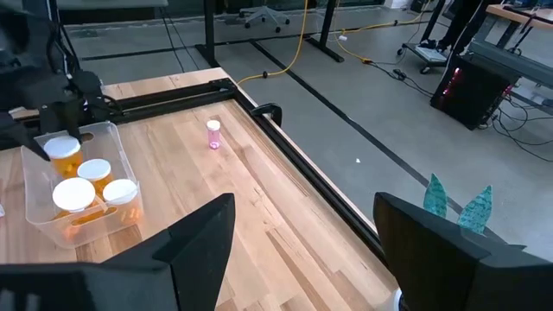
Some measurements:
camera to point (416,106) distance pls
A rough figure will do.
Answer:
2.7 metres
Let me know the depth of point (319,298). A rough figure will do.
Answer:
0.4 metres
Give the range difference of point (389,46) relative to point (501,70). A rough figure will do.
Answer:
1.6 metres
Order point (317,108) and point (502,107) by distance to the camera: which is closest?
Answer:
point (317,108)
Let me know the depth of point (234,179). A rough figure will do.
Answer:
0.6 metres
